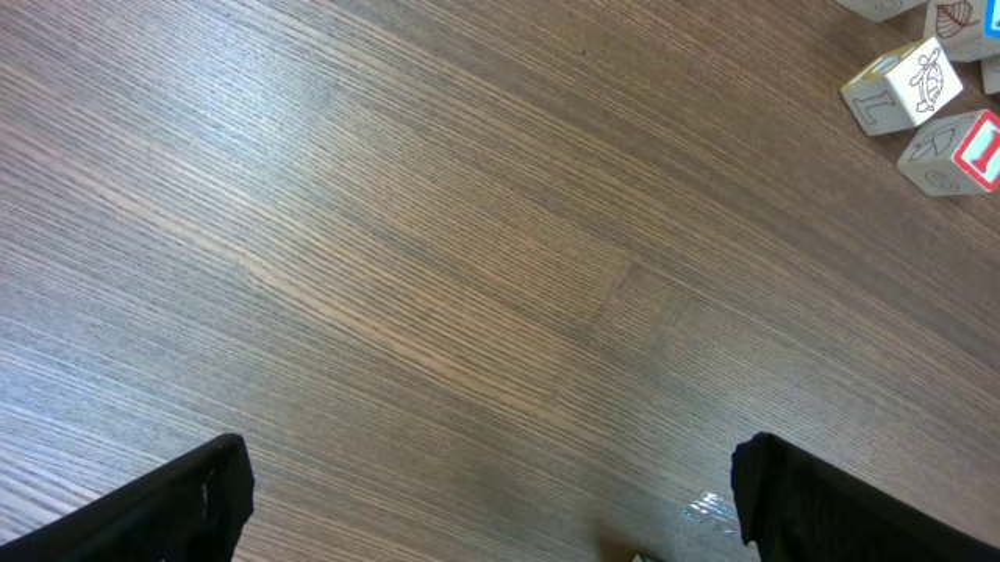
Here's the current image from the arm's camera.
Is the pale wooden cube @ [949, 161] left or right of the robot hand? Right
Robot self-check: advance 40 centimeters in gripper direction; still short of the pale wooden cube @ [949, 161]? Yes or no? No
Distance the end effector must still advance to draw even with the plain pale cube @ [908, 83]? Roughly 18.3 centimeters
What's the horizontal offset of the plain pale cube @ [908, 83] from the tool tip in this view? Right: 19.2 centimeters
in my own camera frame should I move up or down so I'm pointing straight at the plain pale cube @ [908, 83] Up
Operator here: in the gripper camera, should I jog up or down to aim at the pale wooden cube @ [949, 161]? Up
